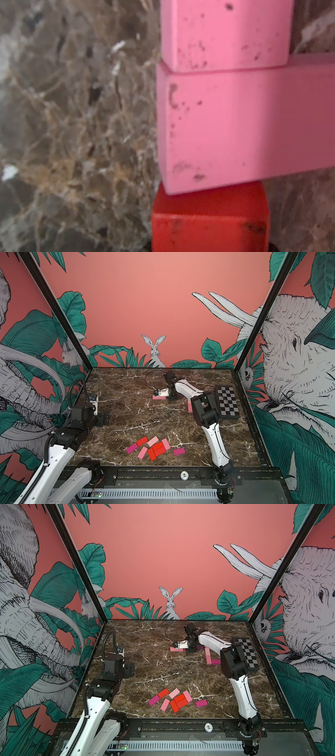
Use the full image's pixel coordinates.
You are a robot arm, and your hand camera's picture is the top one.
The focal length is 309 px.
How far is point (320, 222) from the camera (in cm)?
11.6
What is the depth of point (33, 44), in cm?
7.1
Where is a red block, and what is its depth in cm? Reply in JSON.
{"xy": [210, 228], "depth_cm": 7.4}
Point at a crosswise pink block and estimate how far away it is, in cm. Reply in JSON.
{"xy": [267, 124], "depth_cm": 7.9}
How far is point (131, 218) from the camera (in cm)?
9.2
